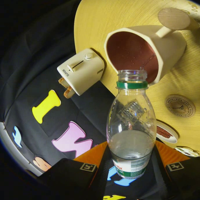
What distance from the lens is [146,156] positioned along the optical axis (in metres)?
0.08

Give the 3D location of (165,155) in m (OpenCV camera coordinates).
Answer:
(0.066, 0.073, 0.071)

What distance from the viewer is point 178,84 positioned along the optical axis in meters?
0.15

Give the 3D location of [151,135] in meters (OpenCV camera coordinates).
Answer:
(0.052, 0.044, 0.082)

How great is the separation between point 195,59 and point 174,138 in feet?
1.15

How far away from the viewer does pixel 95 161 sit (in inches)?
3.34

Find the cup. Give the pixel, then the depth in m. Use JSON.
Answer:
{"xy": [145, 51], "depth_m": 0.110}

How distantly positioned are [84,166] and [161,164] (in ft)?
0.25

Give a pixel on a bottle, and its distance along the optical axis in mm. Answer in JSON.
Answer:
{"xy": [131, 125], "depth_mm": 82}

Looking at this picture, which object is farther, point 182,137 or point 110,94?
point 110,94

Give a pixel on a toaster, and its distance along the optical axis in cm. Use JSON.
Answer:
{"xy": [80, 71], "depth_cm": 30.5}

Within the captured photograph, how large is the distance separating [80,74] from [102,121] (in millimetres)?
385

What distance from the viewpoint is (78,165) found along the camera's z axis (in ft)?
0.24

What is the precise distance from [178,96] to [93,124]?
1.692ft

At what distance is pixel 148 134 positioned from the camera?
0.08 metres

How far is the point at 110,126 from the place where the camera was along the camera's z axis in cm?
9.4

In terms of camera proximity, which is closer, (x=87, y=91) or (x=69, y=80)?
(x=69, y=80)

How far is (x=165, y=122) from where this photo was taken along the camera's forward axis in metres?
0.33

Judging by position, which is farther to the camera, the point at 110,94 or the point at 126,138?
the point at 110,94

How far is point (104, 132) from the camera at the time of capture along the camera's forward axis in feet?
1.87
